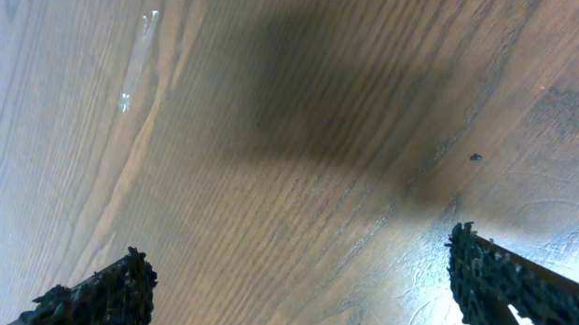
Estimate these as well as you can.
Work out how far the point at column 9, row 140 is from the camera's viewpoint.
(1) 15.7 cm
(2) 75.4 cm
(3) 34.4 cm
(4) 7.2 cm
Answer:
(3) 34.4 cm
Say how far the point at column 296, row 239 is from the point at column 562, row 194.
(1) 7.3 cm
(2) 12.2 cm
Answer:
(2) 12.2 cm
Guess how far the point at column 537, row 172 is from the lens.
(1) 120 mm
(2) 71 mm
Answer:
(1) 120 mm
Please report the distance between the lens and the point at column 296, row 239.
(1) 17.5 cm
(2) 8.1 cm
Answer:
(1) 17.5 cm
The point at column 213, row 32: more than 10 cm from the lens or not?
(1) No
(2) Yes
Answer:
(2) Yes
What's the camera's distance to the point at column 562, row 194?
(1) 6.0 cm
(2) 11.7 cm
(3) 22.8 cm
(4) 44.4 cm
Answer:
(2) 11.7 cm
